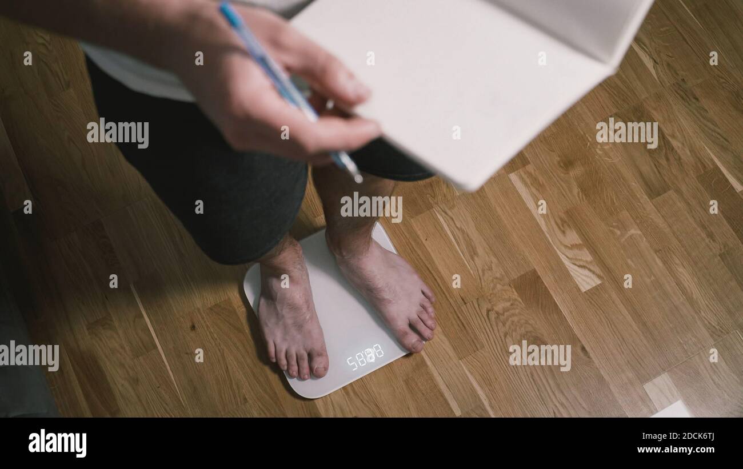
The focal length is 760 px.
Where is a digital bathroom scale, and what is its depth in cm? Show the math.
Position in the image: (338, 320)
Edge pixels: (310, 237), (357, 377)
Apparent size = sqrt((357 - 310)**2 + (377 - 237)**2) = 148 px
True size ~ 27.1 cm
Depth = focal length * true size / apparent size = 760 * 27.1 / 148 = 139.2 cm
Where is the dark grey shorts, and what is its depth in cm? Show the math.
Position in the image: (223, 172)
Edge pixels: (99, 113), (423, 178)
Apparent size = sqrt((423 - 99)**2 + (178 - 113)**2) = 330 px
True size ~ 41.8 cm
Depth = focal length * true size / apparent size = 760 * 41.8 / 330 = 96.3 cm
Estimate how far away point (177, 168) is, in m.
0.95
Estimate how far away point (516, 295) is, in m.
1.42
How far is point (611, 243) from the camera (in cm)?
143.9
